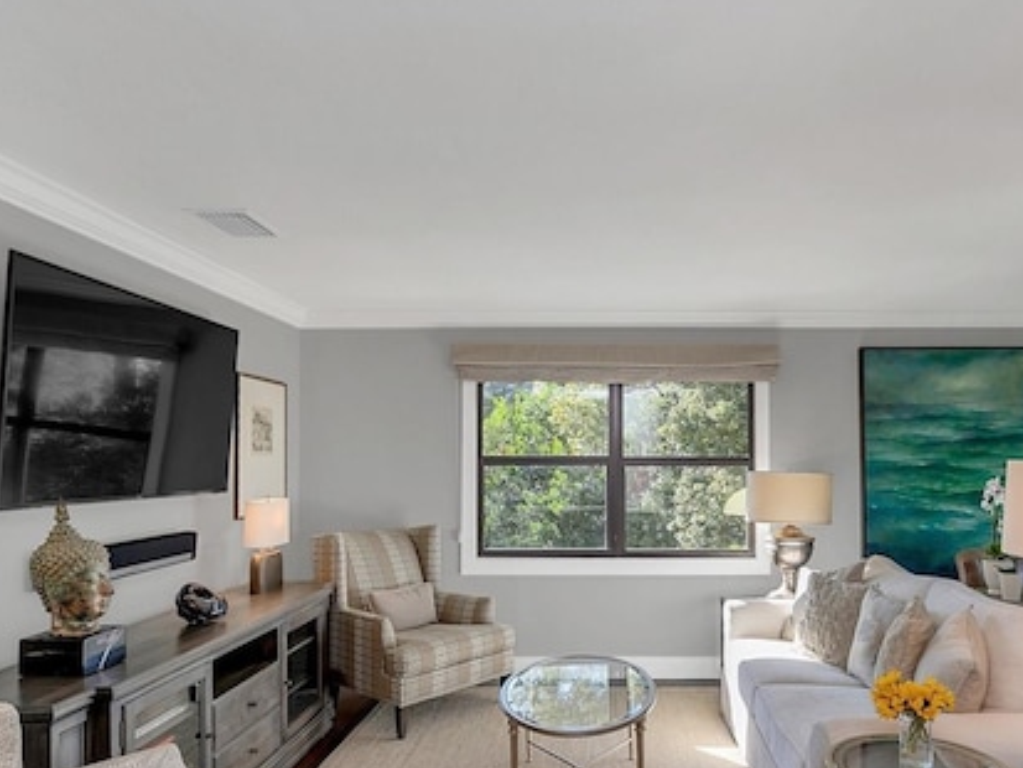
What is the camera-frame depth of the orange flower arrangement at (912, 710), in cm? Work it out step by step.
Edges: (871, 701), (954, 701)
Actual size across the view ~ 22.9 cm
Apparent size = 954 - 871 = 83 px
Focal length ~ 740 px
Distance from the camera = focal length * actual size / apparent size = 740 * 22.9 / 83 = 204.2 cm
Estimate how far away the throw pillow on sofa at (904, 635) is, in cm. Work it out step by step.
Edges: (916, 598), (873, 684)
Actual size across the view ~ 35.7 cm
Apparent size = sqrt((916 - 873)**2 + (684 - 598)**2) = 96 px
Distance from the camera = focal length * actual size / apparent size = 740 * 35.7 / 96 = 275.2 cm
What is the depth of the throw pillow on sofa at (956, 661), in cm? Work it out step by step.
Edges: (960, 610), (960, 713)
Actual size across the view ~ 33.5 cm
Apparent size = 713 - 610 = 103 px
Distance from the camera = focal length * actual size / apparent size = 740 * 33.5 / 103 = 240.7 cm
